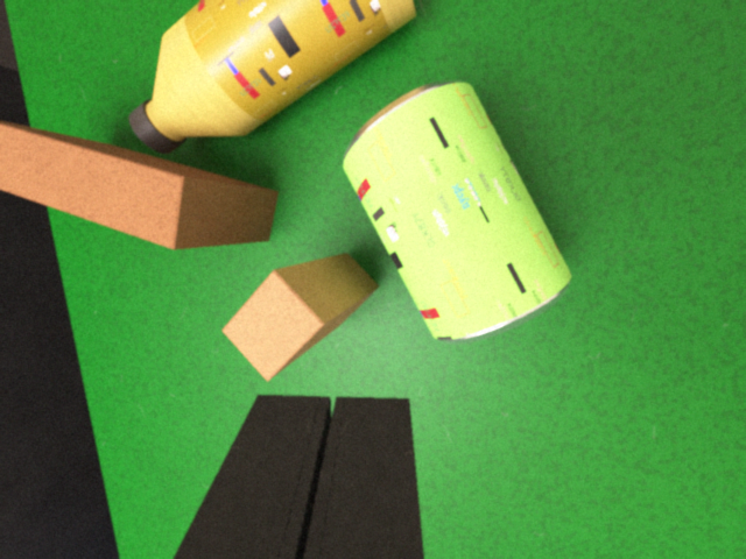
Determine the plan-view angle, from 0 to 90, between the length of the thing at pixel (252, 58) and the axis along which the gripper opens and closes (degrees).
27
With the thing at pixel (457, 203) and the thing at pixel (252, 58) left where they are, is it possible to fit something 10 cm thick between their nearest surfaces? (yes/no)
No
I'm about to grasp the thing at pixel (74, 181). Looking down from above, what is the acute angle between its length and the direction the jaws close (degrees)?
15
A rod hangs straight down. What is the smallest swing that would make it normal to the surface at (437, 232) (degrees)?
10
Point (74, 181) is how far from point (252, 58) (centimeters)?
11
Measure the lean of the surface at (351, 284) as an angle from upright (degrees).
0
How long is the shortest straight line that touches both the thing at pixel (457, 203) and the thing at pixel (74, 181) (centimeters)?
6
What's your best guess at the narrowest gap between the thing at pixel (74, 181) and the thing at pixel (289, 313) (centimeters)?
5
